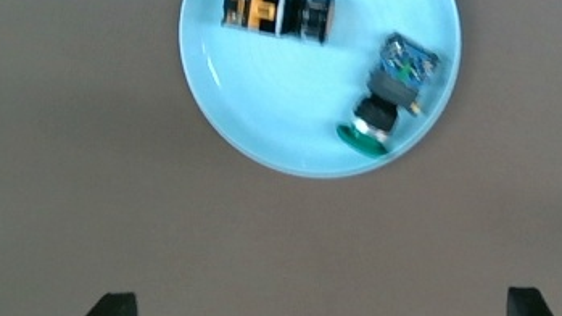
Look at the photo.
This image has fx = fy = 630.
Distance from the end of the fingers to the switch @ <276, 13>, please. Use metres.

0.250

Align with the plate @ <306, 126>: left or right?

left

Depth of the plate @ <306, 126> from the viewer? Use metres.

0.438

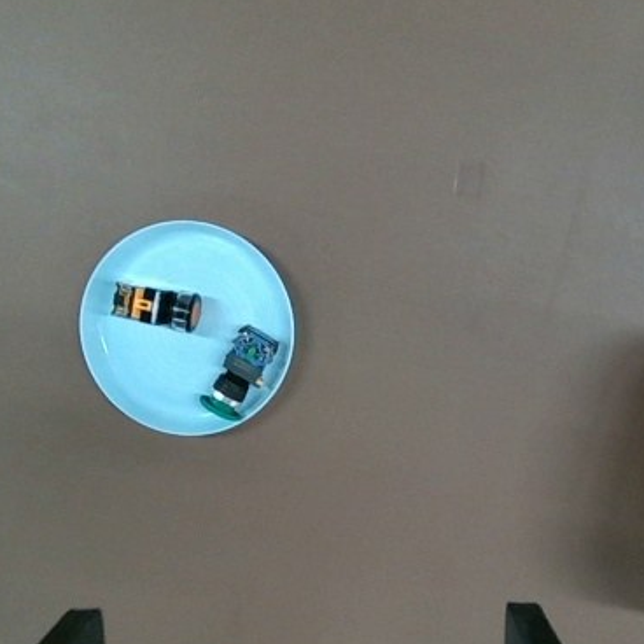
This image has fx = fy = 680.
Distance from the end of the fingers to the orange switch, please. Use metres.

0.440

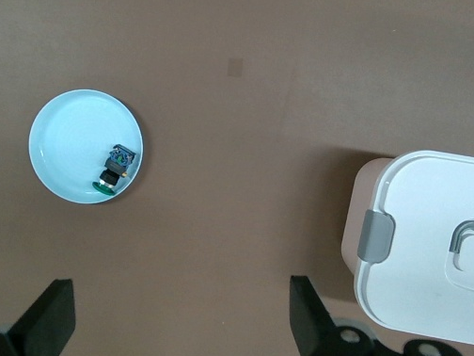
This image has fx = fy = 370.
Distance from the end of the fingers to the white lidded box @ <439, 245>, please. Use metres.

0.422

